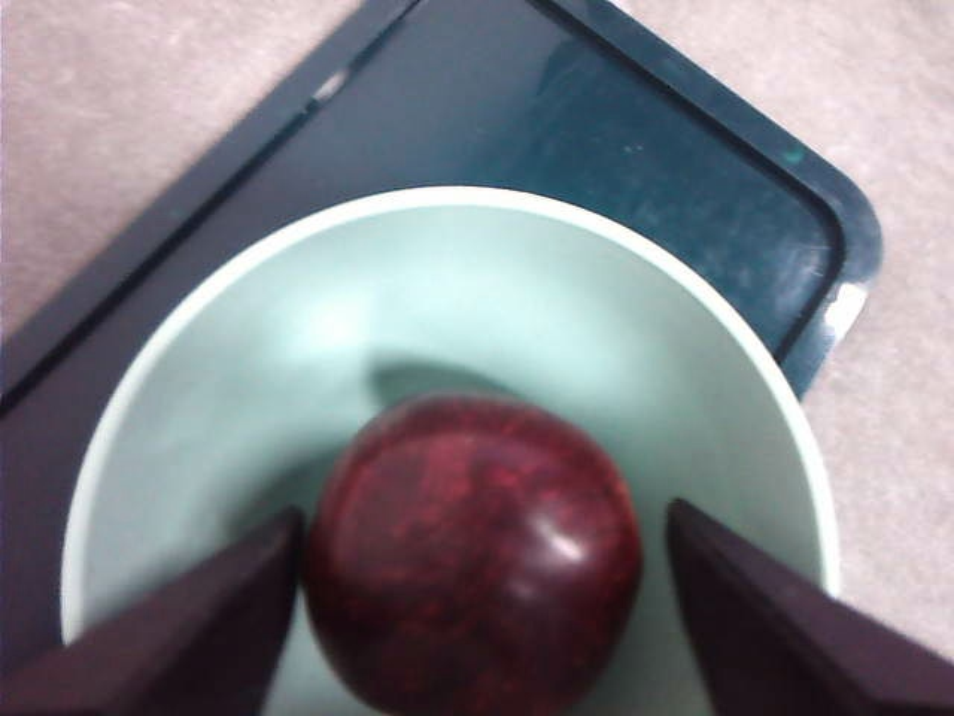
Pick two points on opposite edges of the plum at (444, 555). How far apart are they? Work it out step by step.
Real size ≈ 5.5 cm
Endpoints: (304, 555), (641, 555)
Apparent size = 641 - 304 = 337 px
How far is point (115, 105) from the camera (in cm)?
18.3
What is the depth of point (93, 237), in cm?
17.2
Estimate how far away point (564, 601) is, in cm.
10.1
